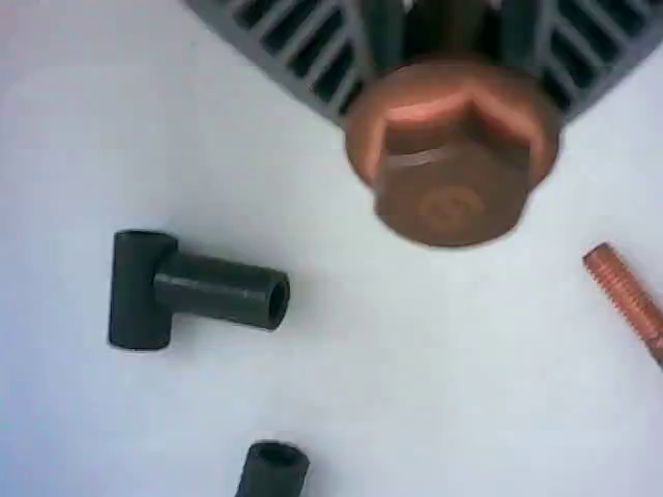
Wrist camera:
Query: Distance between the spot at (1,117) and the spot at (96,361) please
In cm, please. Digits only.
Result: 14.0
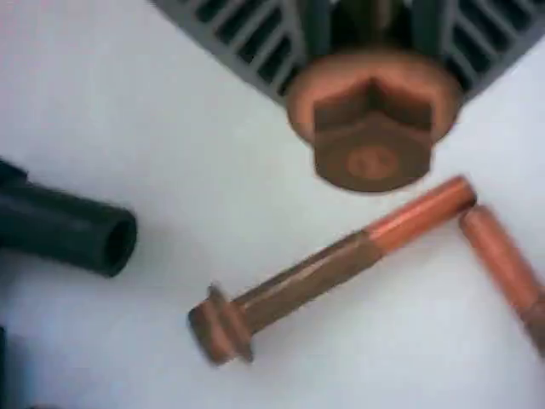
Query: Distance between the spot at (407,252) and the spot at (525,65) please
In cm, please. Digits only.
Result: 12.4
